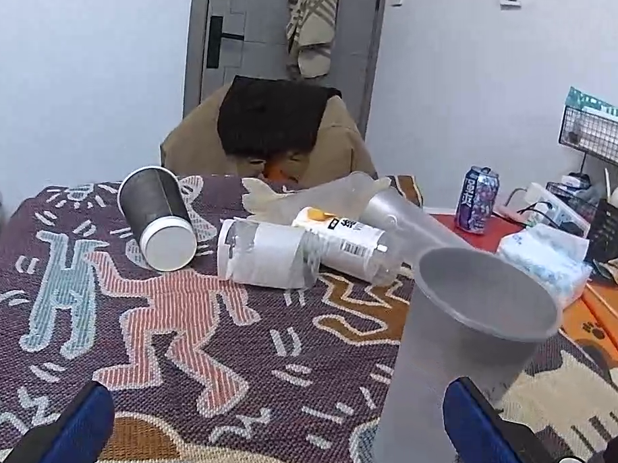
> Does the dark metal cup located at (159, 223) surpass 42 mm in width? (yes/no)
Yes
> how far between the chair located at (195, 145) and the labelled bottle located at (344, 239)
787 mm
